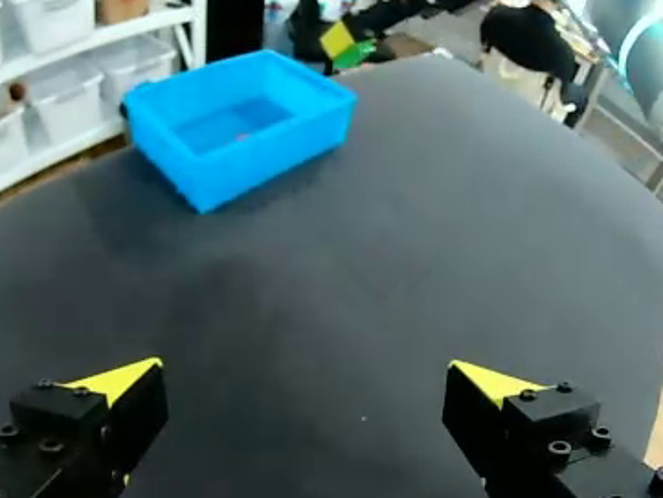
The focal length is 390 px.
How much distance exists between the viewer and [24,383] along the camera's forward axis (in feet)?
0.731

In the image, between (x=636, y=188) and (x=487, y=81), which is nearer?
(x=636, y=188)

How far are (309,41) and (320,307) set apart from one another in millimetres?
1451

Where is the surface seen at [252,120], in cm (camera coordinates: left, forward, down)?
(10.5, 49.0, -17.2)

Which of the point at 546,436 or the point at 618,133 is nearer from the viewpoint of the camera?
the point at 546,436

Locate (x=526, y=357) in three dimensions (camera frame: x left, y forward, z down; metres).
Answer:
(-0.188, 0.330, 0.106)

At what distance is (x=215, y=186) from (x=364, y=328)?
19.2cm

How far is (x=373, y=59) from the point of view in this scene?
4.988 feet

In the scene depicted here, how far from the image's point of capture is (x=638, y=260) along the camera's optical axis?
1.534 ft

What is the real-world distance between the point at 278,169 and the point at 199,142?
4.34 inches

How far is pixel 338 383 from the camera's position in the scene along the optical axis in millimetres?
288

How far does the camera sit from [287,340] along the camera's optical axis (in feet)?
0.991

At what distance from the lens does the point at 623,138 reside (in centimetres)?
218.3

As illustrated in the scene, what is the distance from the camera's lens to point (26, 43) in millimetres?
849

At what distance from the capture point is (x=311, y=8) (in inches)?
55.13

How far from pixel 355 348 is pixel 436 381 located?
7.5 centimetres

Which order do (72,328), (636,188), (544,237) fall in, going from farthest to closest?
(636,188)
(544,237)
(72,328)

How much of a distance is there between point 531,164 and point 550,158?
6.8cm

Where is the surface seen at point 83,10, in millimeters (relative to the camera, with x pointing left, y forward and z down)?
(800, 891, -772)

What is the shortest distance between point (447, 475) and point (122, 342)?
27.2 centimetres

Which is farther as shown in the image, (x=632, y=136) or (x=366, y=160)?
(x=632, y=136)

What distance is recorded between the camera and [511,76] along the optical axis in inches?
59.84

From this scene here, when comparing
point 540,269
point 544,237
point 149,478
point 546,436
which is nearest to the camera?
point 546,436
